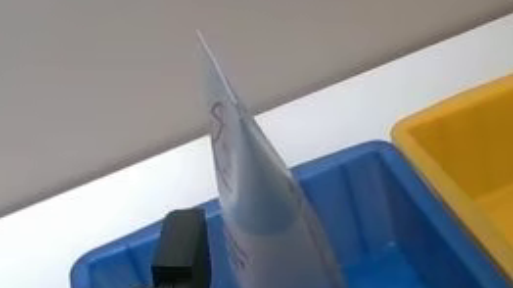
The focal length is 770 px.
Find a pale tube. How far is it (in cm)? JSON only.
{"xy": [267, 236], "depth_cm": 30.3}
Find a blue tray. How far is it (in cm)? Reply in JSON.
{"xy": [437, 247], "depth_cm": 35.7}
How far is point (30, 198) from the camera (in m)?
0.555
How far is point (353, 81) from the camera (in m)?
0.615
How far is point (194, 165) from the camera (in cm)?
54.9
